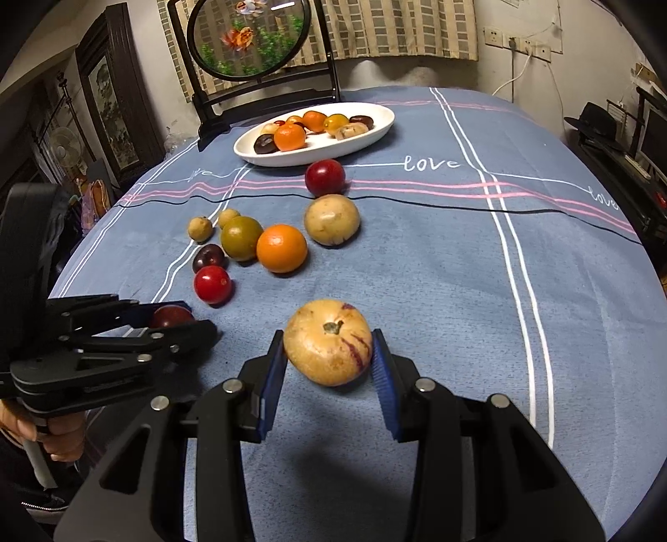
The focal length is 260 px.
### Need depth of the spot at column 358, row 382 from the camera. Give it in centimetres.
From the lens, the spot at column 358, row 382 is about 13.2 centimetres away.

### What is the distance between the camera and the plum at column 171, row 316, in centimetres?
The plum at column 171, row 316 sits 15.1 centimetres from the camera.

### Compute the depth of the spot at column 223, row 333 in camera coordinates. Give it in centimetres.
The spot at column 223, row 333 appears at a camera distance of 17.0 centimetres.

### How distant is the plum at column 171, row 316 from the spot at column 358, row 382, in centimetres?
The straight-line distance between the spot at column 358, row 382 and the plum at column 171, row 316 is 13.1 centimetres.

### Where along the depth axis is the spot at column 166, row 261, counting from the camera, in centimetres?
From the lens, the spot at column 166, row 261 is about 24.4 centimetres away.

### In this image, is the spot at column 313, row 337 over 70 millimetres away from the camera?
Yes

